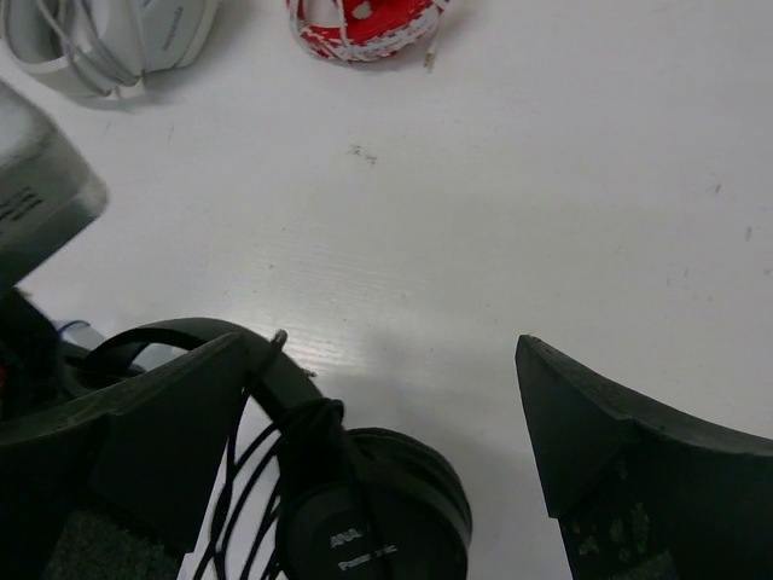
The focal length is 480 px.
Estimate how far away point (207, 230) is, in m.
0.38
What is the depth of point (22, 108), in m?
0.08
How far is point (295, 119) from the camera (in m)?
0.40
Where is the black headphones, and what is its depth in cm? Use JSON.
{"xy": [368, 504], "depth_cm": 14.8}
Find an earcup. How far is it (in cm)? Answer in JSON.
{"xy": [379, 444], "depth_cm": 16.4}
